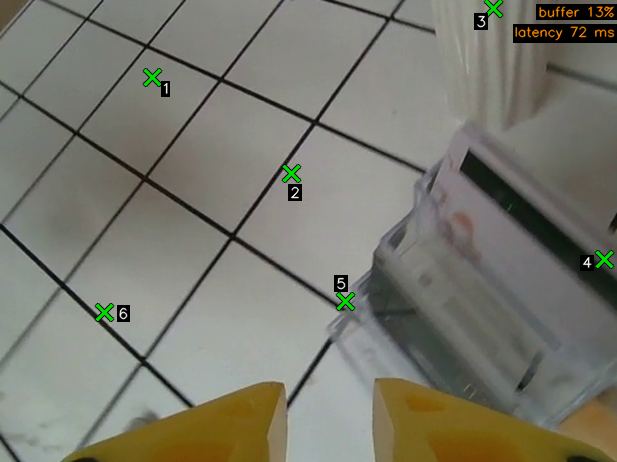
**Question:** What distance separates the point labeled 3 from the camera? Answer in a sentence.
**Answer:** The distance from the camera to the point labeled 3 comes out to 220 mm.

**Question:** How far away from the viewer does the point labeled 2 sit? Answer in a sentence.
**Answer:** The distance from the camera to the point labeled 2 comes out to 352 mm.

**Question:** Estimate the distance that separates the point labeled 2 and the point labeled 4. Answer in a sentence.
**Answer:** The direct distance between the point labeled 2 and the point labeled 4 works out to 225 mm.

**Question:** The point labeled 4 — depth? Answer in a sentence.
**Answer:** The distance from the camera to the point labeled 4 is 160 mm.

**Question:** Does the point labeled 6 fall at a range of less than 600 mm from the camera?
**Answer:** yes

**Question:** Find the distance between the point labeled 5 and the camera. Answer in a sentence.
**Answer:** The distance from the camera to the point labeled 5 comes out to 305 mm.

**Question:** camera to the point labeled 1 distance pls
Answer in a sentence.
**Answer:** From where the picture was taken, the point labeled 1 is about 438 mm away.

